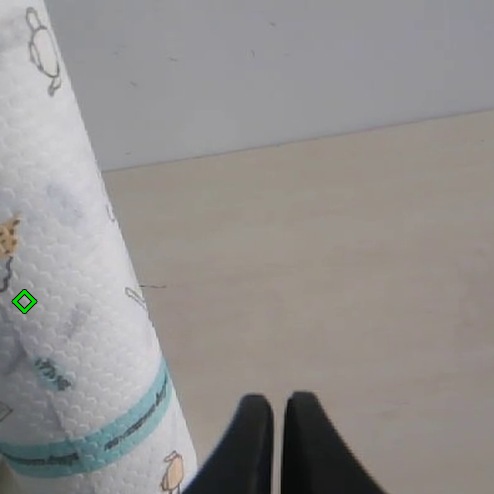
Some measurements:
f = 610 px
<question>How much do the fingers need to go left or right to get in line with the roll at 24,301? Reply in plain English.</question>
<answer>Seen from the wrist camera, the roll at 24,301 is offset from the fingertips by 9.1 centimeters to the left.</answer>
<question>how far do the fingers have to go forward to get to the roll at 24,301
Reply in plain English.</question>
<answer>The approach-axis offset between the TCP and the roll at 24,301 is 10.3 centimeters.</answer>
